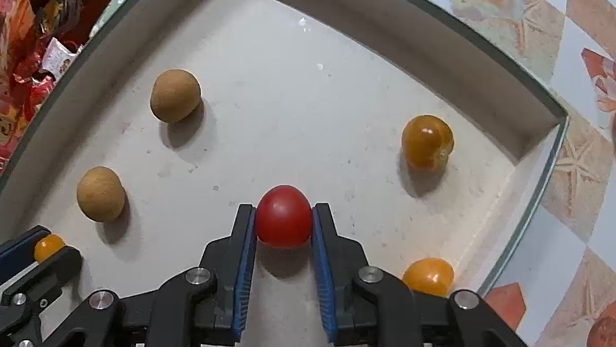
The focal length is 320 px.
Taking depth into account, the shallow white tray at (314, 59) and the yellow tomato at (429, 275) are 11.2 centimeters apart.
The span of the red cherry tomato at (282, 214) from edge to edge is 2.1 centimeters.
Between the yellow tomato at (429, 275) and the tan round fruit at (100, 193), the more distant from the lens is the tan round fruit.
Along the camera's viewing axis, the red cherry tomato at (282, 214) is 11.1 centimeters out.
